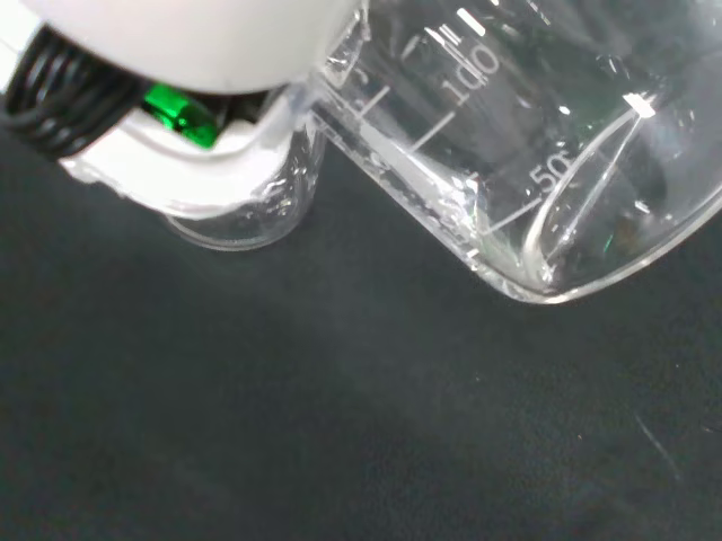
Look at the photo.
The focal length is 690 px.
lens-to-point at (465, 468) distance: 23.1 cm
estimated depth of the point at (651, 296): 27.4 cm
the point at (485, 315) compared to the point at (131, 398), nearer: The point at (131, 398)
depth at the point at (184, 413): 22.0 cm
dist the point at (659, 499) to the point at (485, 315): 8.6 cm
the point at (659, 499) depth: 24.1 cm
